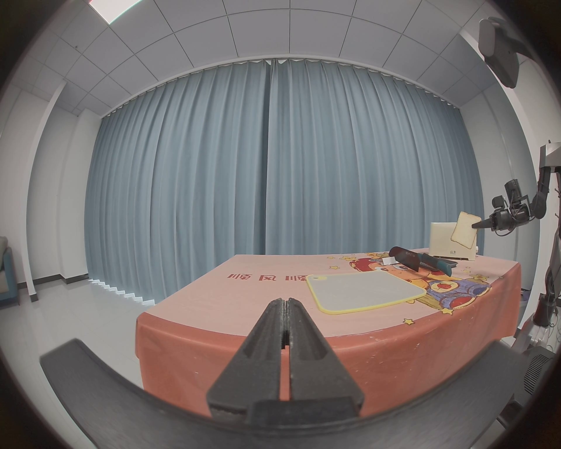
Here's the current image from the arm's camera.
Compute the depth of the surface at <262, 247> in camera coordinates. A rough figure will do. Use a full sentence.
The photo places the surface at <262, 247> at a depth of 1.2 meters.
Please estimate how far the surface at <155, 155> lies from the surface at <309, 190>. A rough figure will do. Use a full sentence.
The 3D distance between the surface at <155, 155> and the surface at <309, 190> comes to 1.6 meters.
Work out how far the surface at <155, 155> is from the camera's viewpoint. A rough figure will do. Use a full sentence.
The surface at <155, 155> appears at a camera distance of 1.3 meters.
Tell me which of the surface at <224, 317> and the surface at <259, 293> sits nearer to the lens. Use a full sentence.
Of the two, the surface at <224, 317> and the surface at <259, 293>, the one nearest the camera is the surface at <224, 317>.
